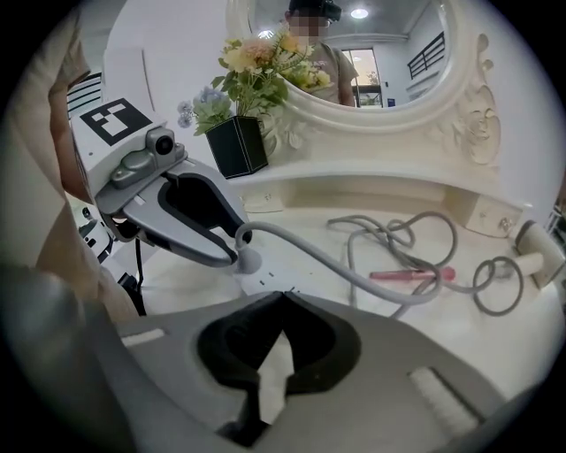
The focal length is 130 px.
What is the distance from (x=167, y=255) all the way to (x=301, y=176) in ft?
1.243

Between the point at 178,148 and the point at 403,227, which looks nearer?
the point at 178,148

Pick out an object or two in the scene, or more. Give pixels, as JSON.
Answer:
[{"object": "white power strip", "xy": [276, 281]}, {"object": "hair dryer", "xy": [533, 252]}, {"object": "pink stick", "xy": [411, 276]}]

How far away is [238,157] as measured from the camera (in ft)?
0.831

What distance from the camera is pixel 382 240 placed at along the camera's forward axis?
17.3cm

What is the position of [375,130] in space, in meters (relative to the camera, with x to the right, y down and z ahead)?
(0.186, -0.192, 0.206)

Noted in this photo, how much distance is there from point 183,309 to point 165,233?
0.156m

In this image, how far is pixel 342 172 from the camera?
0.648 ft

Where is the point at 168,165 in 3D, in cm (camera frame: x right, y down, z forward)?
(-11.3, -5.9, 10.0)

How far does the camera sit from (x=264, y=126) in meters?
0.279

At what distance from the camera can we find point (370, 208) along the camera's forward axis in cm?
24.7

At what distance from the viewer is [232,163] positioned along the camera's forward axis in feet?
0.873

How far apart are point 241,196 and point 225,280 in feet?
0.642

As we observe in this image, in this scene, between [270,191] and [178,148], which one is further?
[270,191]

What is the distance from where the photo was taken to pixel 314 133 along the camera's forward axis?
0.266 m

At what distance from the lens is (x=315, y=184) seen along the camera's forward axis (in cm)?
32.6

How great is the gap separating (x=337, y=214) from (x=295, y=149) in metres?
0.190

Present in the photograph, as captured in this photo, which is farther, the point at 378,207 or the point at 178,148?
the point at 378,207
